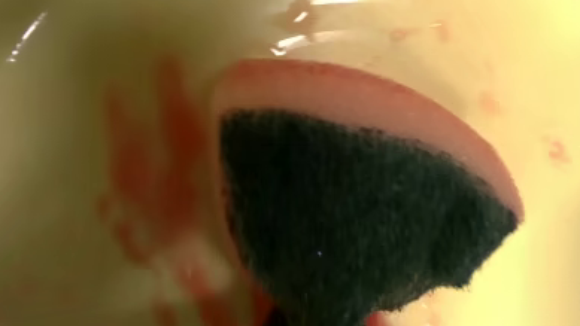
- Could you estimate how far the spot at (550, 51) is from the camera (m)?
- about 0.104 m
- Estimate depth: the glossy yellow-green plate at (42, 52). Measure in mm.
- about 88 mm
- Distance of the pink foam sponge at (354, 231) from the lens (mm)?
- about 76 mm
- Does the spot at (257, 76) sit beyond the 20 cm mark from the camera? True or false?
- false
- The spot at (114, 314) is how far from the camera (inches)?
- about 3.9 in
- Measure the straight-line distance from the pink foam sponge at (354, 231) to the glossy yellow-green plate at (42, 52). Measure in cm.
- about 6.4 cm
